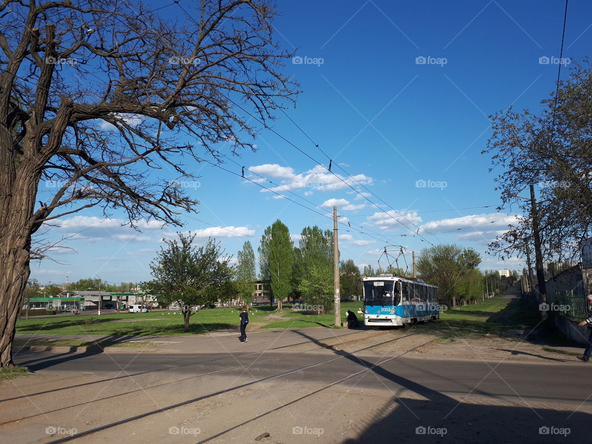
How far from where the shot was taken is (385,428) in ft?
21.8

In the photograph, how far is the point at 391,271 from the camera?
39.7 metres

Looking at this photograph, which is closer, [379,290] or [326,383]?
[326,383]

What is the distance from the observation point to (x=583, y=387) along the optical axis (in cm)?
914

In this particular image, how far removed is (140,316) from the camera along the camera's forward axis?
68688 millimetres

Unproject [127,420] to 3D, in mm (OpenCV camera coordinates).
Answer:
(-2779, 3277, 7359)

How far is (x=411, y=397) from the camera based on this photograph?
8.61 metres

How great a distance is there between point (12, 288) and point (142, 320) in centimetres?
4226

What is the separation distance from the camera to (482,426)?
6652mm

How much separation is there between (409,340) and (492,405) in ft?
42.8

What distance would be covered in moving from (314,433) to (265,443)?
77 cm

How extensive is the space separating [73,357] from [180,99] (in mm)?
11291

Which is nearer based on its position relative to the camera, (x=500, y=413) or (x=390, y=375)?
(x=500, y=413)

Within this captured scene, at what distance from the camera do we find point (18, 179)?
12.6 metres

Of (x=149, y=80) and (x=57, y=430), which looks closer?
(x=57, y=430)

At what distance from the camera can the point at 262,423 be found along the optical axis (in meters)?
6.98

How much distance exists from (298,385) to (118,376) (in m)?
5.46

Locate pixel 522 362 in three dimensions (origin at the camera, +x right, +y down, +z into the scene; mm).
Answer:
(6802, 4210, 13406)

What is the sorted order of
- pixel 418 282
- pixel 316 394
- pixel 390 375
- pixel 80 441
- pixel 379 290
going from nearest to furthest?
pixel 80 441 < pixel 316 394 < pixel 390 375 < pixel 379 290 < pixel 418 282

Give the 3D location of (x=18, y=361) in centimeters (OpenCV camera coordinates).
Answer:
(-1019, 513, 1642)

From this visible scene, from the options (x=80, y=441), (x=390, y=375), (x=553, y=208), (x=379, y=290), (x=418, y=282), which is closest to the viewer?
(x=80, y=441)

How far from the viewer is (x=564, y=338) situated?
19281 mm

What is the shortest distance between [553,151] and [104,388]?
55.3ft
